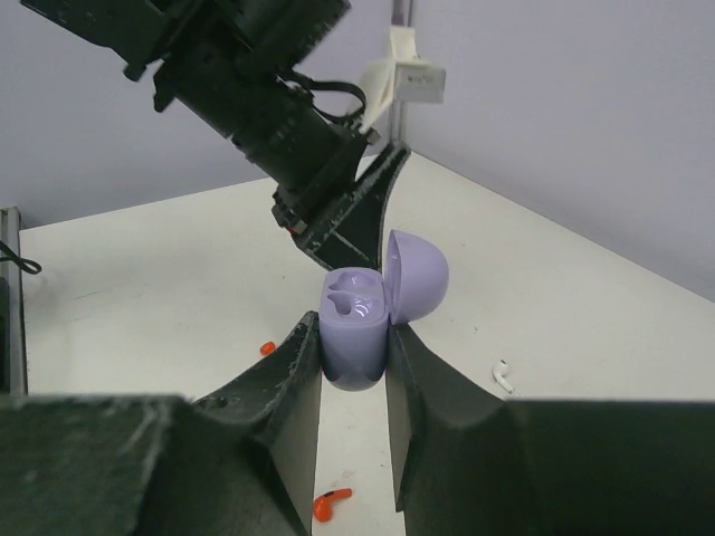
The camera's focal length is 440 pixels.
### What's the actual width across the lid @ (x=416, y=267) in centimeters? Just the number.
1.9

### For the log: distance between the red earbud @ (x=324, y=503) and the lilac charging case @ (x=359, y=302) in centimeters? Just the number.
23.8

